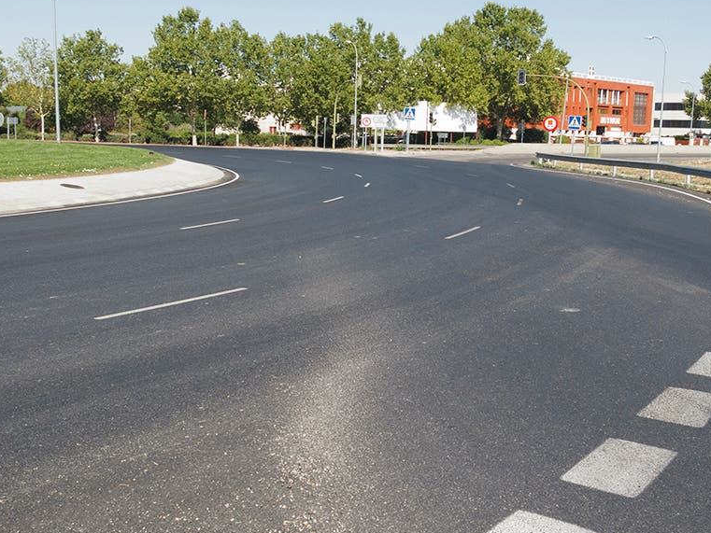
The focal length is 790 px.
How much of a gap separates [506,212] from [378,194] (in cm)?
564

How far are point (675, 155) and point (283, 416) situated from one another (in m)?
81.1

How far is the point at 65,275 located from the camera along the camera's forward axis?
10.2 m

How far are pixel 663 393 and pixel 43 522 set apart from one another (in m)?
4.16

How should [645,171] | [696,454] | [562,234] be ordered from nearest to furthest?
[696,454], [562,234], [645,171]

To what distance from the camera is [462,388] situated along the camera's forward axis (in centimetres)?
576

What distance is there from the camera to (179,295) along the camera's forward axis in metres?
9.01

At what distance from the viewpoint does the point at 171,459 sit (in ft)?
14.8

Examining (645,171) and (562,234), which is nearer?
(562,234)

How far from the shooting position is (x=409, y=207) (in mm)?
19725

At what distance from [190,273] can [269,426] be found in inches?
225

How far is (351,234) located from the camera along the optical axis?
14509 millimetres

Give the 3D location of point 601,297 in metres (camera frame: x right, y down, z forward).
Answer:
(2.86, 0.36, 9.09)

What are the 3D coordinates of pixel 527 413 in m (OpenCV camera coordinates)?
(1.15, 0.98, 5.23)

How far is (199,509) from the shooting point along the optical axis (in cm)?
391

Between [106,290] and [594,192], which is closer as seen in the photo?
[106,290]

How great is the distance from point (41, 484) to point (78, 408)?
1185 mm

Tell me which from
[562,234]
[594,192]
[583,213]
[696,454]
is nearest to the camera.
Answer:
[696,454]

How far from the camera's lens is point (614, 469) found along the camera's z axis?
4.35m

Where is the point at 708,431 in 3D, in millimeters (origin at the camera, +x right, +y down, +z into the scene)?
(2247, 1052, 4916)

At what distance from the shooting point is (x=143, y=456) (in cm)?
454

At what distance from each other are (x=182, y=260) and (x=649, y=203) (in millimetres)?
15488

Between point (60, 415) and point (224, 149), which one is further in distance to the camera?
point (224, 149)
